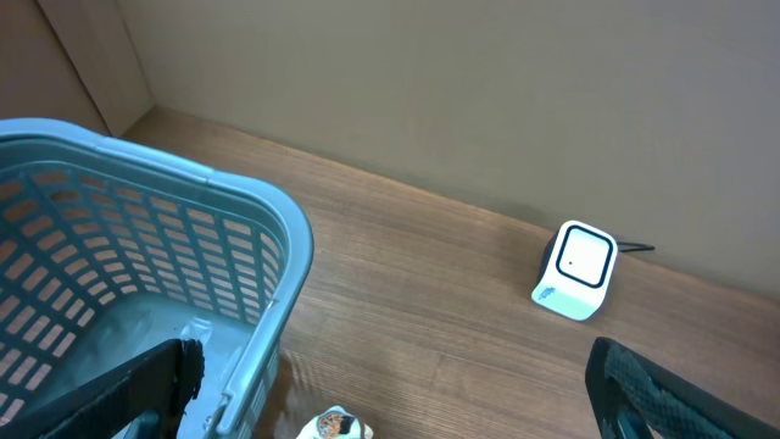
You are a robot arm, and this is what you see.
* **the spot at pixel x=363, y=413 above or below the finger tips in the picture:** below
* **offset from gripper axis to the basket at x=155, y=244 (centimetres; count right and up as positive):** -24.7, -13.2
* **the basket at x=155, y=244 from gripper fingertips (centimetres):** 40.2
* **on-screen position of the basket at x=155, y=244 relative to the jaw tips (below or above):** above
